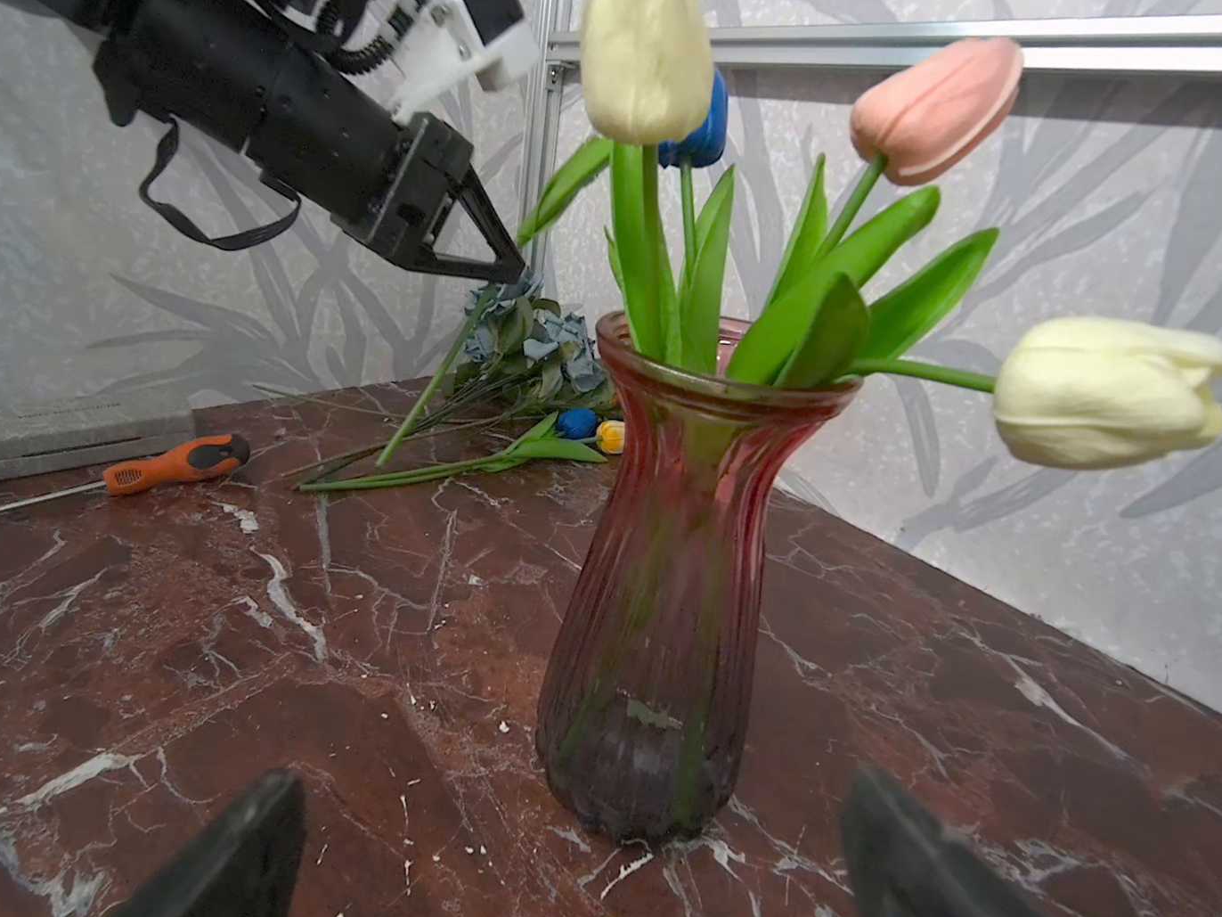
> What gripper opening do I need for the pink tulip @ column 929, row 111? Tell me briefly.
About 0.030 metres.
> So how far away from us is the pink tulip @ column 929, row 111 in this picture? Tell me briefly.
Its depth is about 0.181 metres.
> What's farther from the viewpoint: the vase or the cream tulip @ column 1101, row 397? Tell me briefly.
I think the vase.
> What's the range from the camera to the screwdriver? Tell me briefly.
The camera is 0.493 metres from the screwdriver.
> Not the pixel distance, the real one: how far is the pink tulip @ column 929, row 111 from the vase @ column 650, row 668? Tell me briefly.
That's roughly 0.205 metres.
